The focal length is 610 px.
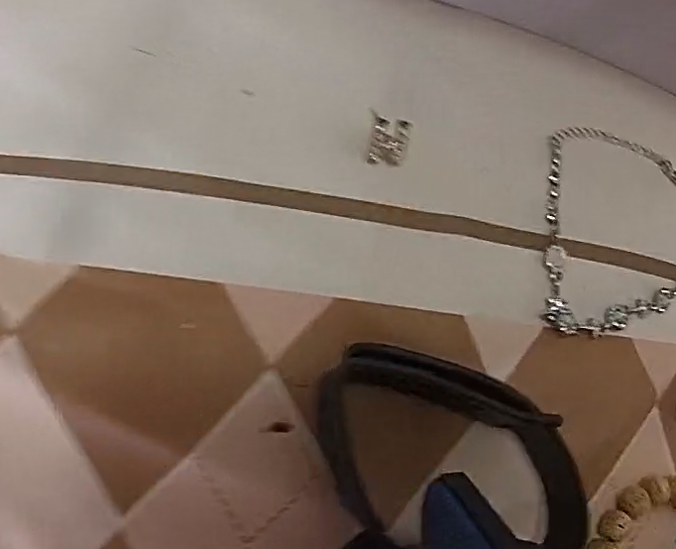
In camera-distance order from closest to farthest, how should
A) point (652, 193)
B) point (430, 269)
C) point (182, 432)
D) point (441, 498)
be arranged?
point (441, 498) → point (182, 432) → point (430, 269) → point (652, 193)

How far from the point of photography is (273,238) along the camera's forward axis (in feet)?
0.47

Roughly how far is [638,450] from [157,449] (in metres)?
0.14

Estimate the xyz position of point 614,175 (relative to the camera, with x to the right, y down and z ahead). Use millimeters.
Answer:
(88, -30, 175)

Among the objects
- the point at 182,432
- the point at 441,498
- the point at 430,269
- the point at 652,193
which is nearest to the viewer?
the point at 441,498

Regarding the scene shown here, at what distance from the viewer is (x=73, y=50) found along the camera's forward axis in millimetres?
138

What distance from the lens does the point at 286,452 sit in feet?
0.45

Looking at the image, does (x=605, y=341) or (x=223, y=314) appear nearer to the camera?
(x=223, y=314)

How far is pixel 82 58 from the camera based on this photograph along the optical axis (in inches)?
5.44

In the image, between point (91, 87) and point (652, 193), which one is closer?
point (91, 87)

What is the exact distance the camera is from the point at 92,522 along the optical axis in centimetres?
12.3

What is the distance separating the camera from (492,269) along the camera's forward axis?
0.519 feet

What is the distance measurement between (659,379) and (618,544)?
5.1 cm

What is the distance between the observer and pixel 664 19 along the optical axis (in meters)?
0.15

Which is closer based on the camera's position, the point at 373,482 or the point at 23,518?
the point at 23,518

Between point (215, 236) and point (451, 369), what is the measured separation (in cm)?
6.4

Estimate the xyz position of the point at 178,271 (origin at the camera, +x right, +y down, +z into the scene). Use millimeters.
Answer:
(-37, -1, 137)

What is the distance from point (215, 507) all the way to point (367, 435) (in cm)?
4.0

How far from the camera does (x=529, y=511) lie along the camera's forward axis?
0.15 metres

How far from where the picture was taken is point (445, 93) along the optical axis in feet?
0.53

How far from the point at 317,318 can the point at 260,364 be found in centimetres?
1.7

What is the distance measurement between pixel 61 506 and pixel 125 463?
19 millimetres

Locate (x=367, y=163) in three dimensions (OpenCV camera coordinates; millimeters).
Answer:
(8, -28, 153)
